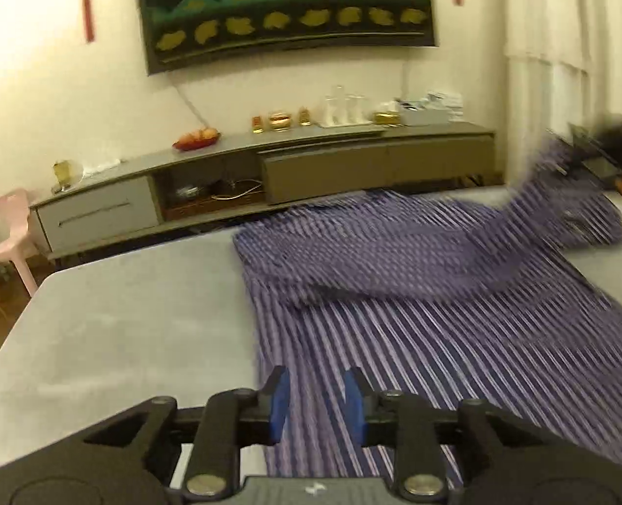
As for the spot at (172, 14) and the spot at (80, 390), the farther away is the spot at (172, 14).
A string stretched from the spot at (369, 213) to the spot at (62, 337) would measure 46 cm.
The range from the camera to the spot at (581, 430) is 19 cm.
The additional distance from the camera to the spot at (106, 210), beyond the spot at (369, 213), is 89 cm.
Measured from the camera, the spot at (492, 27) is 149 cm away.
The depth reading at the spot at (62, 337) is 37 cm.
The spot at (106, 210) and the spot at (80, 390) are 136 cm apart.
